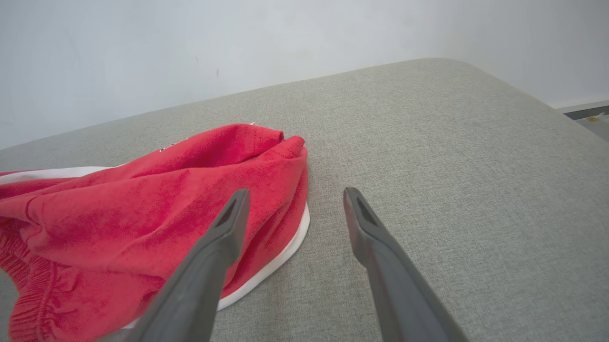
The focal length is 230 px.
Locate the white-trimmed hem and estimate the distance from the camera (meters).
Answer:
[280, 259], 0.161 meters

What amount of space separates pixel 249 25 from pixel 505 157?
0.507m

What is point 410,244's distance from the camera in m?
0.158

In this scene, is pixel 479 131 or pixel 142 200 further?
pixel 479 131

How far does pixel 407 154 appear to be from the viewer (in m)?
0.216

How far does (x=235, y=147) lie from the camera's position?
0.618ft

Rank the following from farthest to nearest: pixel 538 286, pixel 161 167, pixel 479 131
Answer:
pixel 479 131 → pixel 161 167 → pixel 538 286

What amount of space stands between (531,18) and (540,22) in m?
0.030

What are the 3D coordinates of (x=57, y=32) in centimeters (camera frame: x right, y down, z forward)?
(-50.4, -31.6, 43.4)

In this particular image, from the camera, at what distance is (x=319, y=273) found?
15.4cm

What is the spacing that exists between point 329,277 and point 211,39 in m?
0.542

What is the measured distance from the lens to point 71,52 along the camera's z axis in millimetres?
462

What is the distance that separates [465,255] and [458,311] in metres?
0.037

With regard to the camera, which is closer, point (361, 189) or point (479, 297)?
point (479, 297)

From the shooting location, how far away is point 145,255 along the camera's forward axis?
13.9 centimetres

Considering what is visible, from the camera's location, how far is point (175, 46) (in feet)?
1.582

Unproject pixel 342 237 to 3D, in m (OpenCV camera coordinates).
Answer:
(0.028, 0.037, 0.168)

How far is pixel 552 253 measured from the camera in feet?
0.462
